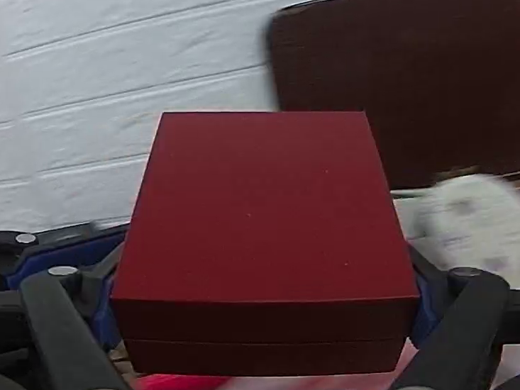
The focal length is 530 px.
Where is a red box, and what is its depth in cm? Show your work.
Location: (264, 259)
Opposite edges: (125, 243), (405, 243)
Size in pixels = 405 - 125 = 280 px
Real size ≈ 6.0 cm
Distance from the camera = focal length × real size / size in pixels = 530 × 6.0 / 280 = 11.4 cm
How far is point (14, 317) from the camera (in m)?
0.080
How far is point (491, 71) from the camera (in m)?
0.488
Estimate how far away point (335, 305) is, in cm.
9.7
